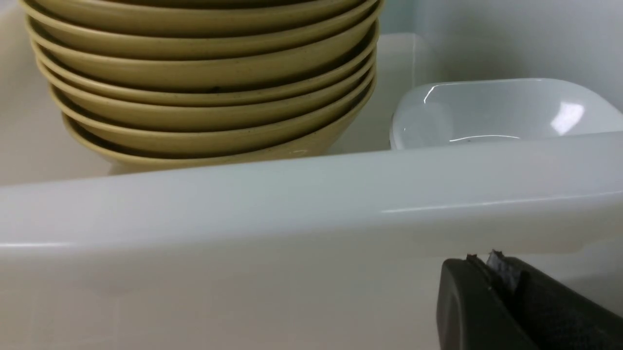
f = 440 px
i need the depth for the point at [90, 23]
17.3 centimetres

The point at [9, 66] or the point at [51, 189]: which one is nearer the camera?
The point at [51, 189]

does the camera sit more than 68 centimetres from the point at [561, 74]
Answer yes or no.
No

